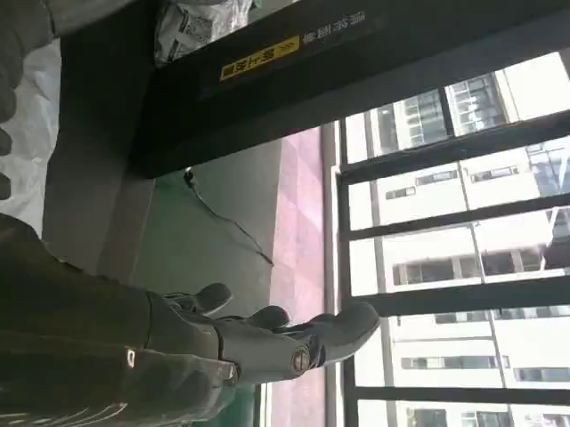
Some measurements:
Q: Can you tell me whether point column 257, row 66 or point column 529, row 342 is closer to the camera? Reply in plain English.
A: When point column 257, row 66 and point column 529, row 342 are compared by distance to the camera, the closer is point column 257, row 66.
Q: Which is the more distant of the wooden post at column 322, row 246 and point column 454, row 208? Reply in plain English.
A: I don't see a wooden post.
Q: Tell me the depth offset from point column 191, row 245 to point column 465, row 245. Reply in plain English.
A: Subtracting the depth of point column 191, row 245 from that of point column 465, row 245 gives 6.7 feet.
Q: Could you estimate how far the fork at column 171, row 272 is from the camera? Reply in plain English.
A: I can't see the fork here.
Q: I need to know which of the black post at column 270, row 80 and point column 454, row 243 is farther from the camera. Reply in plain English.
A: Comparing how far the black post at column 270, row 80 and point column 454, row 243 are from the camera, the farther is point column 454, row 243.
